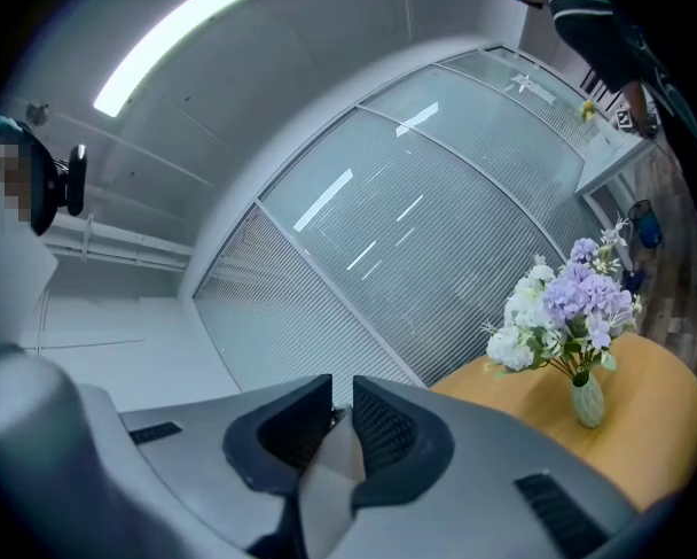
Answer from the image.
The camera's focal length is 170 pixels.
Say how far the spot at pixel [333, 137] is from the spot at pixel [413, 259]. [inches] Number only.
38.4
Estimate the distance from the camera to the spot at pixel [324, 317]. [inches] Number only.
34.0
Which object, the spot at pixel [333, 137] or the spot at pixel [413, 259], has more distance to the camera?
spot at pixel [333, 137]
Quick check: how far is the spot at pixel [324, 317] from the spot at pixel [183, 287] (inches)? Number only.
55.3
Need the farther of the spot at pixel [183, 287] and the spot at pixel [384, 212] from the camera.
spot at pixel [183, 287]
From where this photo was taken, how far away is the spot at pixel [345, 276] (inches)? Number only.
34.0
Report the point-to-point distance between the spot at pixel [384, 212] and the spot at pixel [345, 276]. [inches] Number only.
14.9
